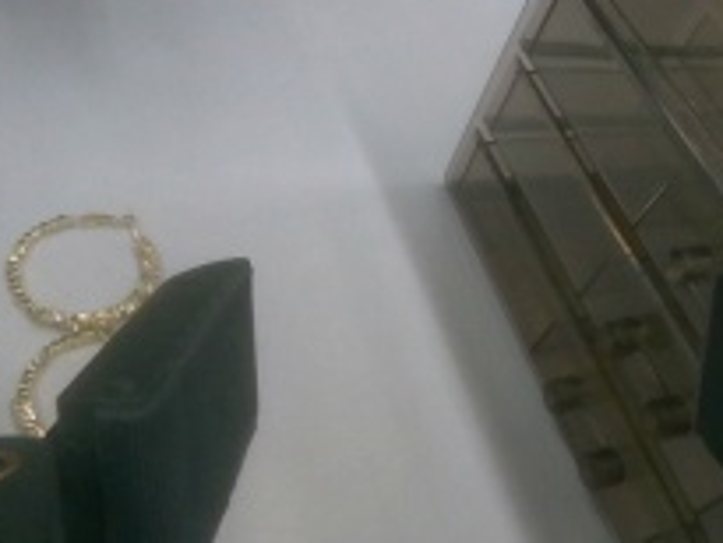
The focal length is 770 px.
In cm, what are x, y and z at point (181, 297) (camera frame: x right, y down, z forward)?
(-2.0, 0.3, 8.8)

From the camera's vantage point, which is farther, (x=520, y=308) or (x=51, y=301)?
(x=520, y=308)

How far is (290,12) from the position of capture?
349 millimetres

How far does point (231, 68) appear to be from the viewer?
0.316 metres

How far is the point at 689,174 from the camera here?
190 mm

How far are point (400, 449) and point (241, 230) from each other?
0.093 metres

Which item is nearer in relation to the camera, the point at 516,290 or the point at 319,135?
the point at 516,290

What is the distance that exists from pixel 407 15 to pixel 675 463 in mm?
251

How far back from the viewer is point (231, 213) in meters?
0.272

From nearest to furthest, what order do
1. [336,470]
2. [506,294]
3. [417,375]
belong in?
[336,470] → [417,375] → [506,294]

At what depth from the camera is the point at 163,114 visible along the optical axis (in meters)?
0.292

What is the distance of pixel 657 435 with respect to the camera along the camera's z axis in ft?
0.685

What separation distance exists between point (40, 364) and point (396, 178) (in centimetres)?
14.6

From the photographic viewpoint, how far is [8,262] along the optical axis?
0.239 metres

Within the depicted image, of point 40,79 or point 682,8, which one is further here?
point 40,79

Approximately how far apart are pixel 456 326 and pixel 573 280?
1.86 inches

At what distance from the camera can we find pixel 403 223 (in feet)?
0.949

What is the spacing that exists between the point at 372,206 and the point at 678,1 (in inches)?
5.00

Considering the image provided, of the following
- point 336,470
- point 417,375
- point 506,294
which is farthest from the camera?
point 506,294

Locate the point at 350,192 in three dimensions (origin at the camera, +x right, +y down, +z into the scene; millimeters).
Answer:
(-4, -30, 292)

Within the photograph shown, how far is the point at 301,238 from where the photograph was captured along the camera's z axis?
27.3cm

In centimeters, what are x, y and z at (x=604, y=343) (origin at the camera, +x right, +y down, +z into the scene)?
(7.3, 2.2, 22.6)
